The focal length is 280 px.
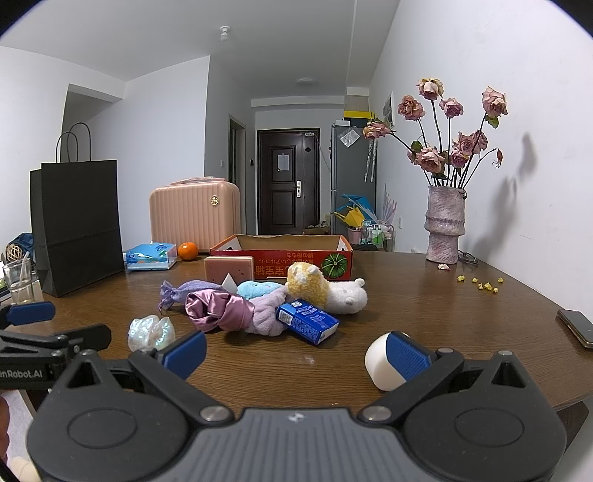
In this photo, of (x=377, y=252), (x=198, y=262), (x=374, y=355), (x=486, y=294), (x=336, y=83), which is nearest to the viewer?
(x=374, y=355)

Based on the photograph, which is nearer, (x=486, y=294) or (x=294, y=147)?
(x=486, y=294)

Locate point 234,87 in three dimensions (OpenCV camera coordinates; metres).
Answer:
(-0.920, -2.657, 3.372)

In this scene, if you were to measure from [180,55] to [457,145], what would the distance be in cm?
328.5

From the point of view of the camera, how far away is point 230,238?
764mm

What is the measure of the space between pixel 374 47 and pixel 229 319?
3088 mm

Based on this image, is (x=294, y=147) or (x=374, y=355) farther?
(x=294, y=147)

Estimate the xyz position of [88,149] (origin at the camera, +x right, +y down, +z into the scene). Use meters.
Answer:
(-3.017, -1.713, 2.869)

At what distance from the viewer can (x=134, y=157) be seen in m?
2.85

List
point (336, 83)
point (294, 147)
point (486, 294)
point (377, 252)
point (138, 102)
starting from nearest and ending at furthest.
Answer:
point (486, 294) < point (377, 252) < point (138, 102) < point (336, 83) < point (294, 147)

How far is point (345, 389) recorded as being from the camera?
270 mm

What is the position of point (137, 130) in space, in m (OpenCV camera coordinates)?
(-2.028, -1.741, 2.757)

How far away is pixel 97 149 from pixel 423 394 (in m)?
4.34

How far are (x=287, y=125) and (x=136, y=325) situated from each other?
5.05 metres

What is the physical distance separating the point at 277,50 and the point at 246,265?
3.19 metres

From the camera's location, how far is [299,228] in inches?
203.22

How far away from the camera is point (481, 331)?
14.36 inches

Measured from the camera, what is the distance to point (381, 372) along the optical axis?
9.81 inches

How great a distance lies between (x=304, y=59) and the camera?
2.72 meters

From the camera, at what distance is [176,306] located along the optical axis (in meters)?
0.47

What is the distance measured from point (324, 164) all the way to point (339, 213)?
81.91 inches

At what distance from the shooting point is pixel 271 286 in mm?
477

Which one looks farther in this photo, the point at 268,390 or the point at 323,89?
the point at 323,89
